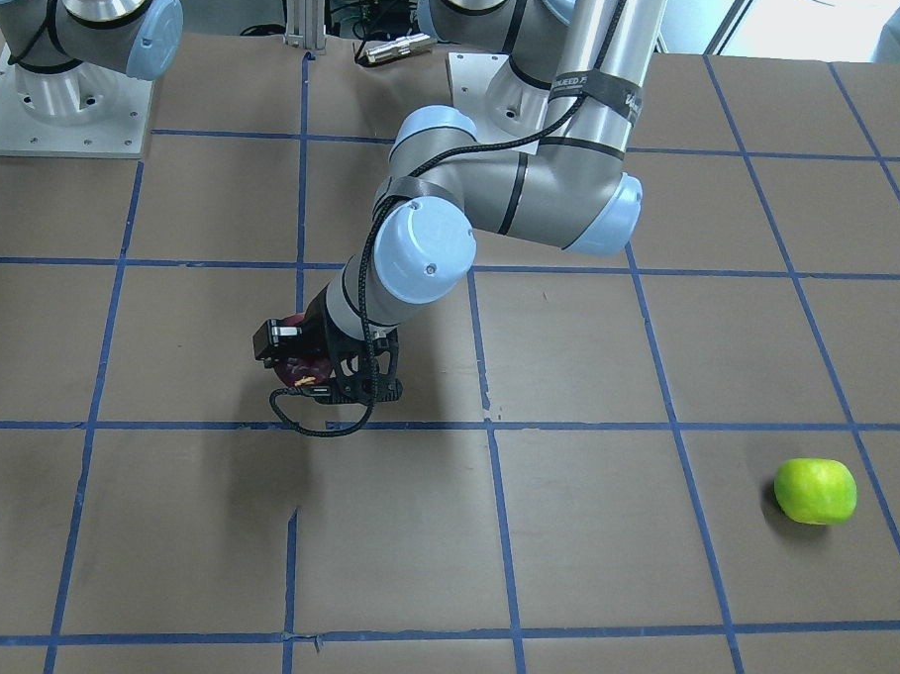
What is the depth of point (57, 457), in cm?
81.9
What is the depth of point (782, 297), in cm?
98.7
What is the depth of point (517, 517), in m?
0.809
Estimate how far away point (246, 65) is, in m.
1.166
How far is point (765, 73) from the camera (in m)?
1.218
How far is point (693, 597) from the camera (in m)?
0.770
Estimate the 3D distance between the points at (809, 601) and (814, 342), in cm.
35.3
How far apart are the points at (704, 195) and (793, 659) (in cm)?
65.7
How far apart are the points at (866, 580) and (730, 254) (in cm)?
45.5
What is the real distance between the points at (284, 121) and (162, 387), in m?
0.484
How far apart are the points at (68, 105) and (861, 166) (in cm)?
125.3
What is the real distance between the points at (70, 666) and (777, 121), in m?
1.301
